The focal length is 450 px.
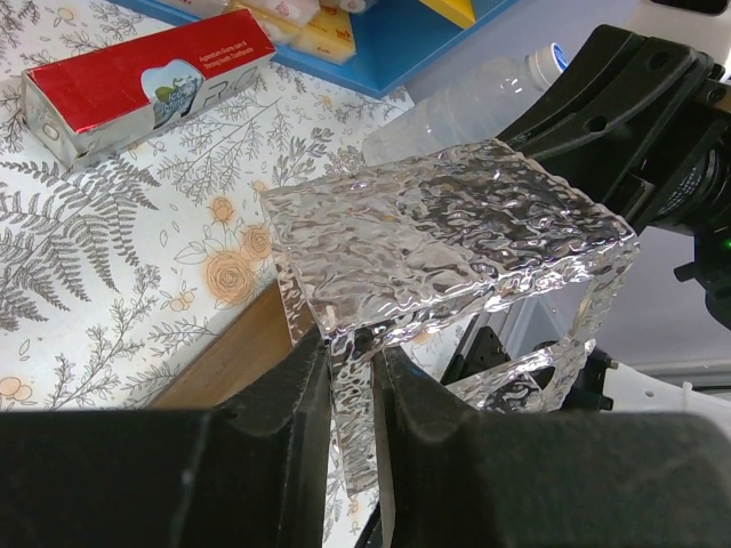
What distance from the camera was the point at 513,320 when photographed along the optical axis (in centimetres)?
62.8

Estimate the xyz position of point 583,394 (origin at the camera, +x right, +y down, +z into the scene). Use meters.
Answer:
(0.203, 0.104, 0.399)

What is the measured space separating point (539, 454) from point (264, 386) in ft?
0.215

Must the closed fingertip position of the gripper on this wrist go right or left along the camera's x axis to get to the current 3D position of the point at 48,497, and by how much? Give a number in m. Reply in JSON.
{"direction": "left", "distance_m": 0.019}

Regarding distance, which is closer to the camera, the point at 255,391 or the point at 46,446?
the point at 46,446

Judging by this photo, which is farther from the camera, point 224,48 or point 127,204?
point 224,48

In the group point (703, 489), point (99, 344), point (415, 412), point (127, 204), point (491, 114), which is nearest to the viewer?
point (703, 489)

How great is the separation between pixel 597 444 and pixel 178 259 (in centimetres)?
32.9

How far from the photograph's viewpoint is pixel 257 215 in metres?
0.380

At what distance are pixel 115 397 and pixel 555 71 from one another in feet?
1.329

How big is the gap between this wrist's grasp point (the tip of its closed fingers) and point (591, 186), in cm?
13.7

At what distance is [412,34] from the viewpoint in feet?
1.575

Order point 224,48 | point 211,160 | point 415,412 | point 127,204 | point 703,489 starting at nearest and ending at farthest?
1. point 703,489
2. point 415,412
3. point 127,204
4. point 224,48
5. point 211,160

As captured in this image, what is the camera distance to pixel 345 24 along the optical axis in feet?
1.494

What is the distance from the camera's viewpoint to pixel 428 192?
0.156 metres

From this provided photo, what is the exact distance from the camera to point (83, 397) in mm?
266

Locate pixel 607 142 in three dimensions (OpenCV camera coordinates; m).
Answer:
(0.111, -0.060, 0.196)

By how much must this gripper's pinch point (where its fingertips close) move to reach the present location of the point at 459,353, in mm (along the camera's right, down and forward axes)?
(123, 70, 378)

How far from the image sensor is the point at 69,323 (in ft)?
0.885

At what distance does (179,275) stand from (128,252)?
37 millimetres

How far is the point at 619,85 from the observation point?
0.615 feet

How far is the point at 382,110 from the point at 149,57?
0.297m

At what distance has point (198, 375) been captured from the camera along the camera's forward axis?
289mm

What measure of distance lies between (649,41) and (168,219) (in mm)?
302

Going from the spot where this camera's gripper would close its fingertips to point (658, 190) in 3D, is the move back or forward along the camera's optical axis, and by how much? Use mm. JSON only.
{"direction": "forward", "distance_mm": 48}

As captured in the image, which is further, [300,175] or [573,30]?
[573,30]

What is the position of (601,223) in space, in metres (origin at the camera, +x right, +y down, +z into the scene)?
(0.075, -0.017, 0.137)
